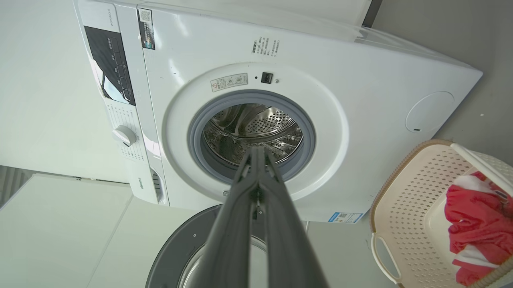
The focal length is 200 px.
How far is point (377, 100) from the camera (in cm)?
43.6
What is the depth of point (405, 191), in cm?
49.3
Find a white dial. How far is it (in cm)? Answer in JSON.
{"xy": [123, 135], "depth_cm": 49.8}
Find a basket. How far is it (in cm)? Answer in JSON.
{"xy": [410, 225], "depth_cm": 51.8}
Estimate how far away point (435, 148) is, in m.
0.394
